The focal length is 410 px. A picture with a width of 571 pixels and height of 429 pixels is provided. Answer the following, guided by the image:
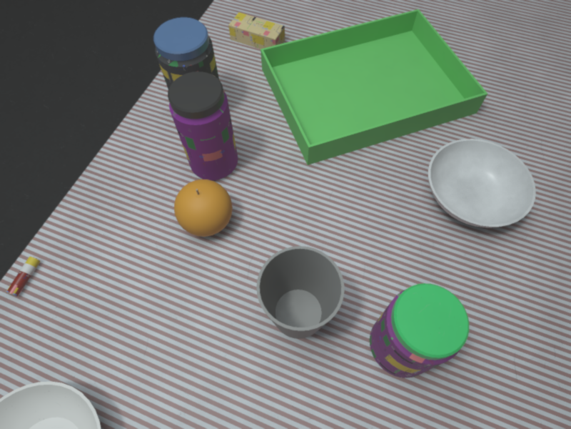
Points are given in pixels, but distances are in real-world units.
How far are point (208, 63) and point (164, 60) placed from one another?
0.057 metres

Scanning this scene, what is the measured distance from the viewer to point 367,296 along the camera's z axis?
509 mm

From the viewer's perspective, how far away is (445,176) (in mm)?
585

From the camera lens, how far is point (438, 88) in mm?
673

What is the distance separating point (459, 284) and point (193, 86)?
408 millimetres

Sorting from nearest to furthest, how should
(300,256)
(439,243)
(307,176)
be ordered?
1. (300,256)
2. (439,243)
3. (307,176)

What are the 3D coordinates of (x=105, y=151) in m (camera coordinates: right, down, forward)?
(-0.273, -0.096, 0.620)

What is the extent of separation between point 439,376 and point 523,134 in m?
0.397

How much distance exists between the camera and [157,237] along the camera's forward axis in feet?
1.806

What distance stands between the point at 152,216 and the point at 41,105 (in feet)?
4.697

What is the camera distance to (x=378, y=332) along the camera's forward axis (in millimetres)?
428

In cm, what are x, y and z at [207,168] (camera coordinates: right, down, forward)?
(-10.7, -6.3, 56.0)

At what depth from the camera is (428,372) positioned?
0.466m

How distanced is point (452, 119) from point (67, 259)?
23.34 inches

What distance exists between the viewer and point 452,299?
0.383 meters

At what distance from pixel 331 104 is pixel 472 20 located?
34.3 cm

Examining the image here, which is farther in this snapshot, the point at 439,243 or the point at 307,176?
the point at 307,176

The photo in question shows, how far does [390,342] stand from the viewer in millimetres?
392

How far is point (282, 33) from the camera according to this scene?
71.0 cm

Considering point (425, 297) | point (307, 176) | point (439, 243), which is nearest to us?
point (425, 297)

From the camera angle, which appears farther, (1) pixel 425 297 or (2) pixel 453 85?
(2) pixel 453 85

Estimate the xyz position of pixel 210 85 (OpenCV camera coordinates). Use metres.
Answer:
(-0.089, -0.153, 0.486)
